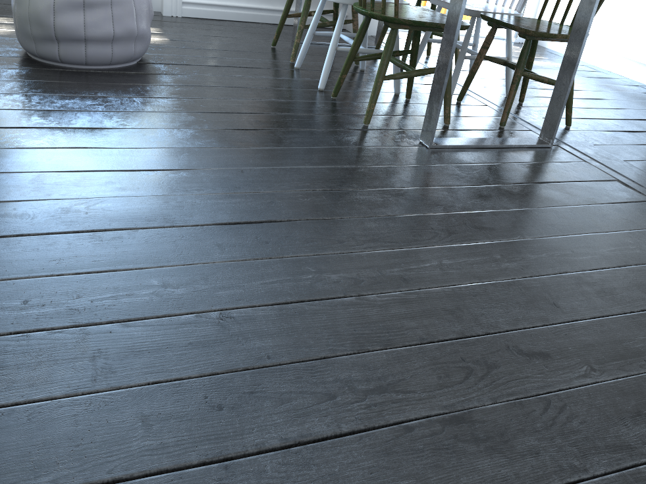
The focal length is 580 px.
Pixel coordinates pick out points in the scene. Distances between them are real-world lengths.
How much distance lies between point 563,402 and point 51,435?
0.89m

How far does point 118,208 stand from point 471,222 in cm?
99

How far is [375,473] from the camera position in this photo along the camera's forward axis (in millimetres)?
938

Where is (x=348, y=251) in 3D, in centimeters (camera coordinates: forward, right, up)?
(148, 6, -2)

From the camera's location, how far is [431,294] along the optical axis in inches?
54.0

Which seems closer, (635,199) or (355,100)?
(635,199)

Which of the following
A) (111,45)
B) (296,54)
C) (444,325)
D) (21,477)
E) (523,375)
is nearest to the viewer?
(21,477)

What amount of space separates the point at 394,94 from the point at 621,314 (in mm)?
1721

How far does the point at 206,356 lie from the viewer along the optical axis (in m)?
1.10

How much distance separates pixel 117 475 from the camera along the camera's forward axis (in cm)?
87

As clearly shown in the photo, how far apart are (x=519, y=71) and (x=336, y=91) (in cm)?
82

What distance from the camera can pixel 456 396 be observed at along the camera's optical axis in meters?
1.10

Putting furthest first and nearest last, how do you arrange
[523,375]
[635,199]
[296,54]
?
1. [296,54]
2. [635,199]
3. [523,375]

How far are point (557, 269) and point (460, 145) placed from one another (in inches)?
33.6

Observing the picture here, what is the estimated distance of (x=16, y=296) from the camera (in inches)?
45.8

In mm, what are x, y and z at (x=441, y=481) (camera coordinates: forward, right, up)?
(941, 183, -367)

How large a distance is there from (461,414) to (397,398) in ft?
0.38

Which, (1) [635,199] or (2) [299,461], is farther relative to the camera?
(1) [635,199]

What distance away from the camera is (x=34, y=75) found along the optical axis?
233 cm

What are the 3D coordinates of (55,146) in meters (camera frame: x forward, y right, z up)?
(1.78, -0.83, 0.30)

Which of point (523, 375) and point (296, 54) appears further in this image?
point (296, 54)

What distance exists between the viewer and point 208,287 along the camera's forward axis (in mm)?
1275

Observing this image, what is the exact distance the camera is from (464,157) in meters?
2.19
